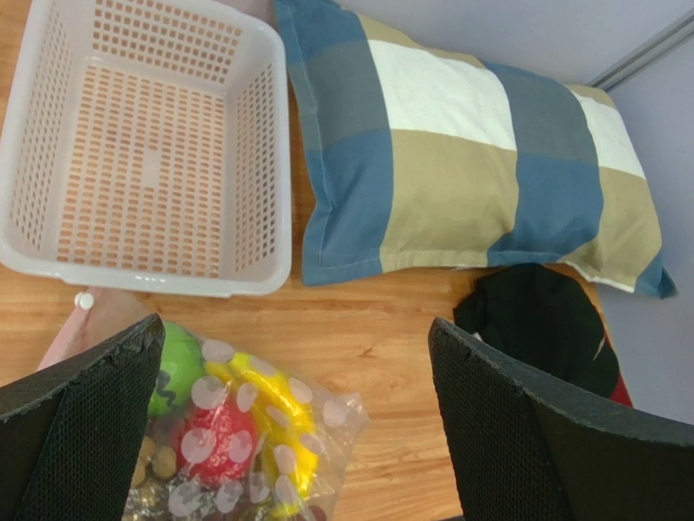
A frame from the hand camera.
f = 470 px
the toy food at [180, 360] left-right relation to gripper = Left
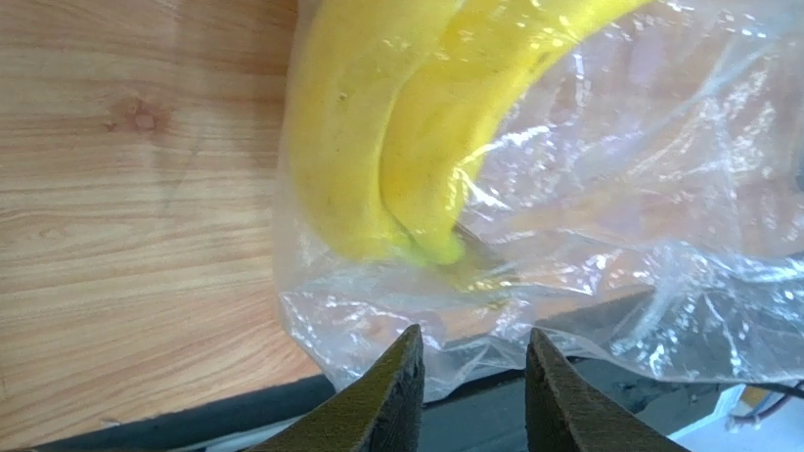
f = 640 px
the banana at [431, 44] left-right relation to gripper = Left
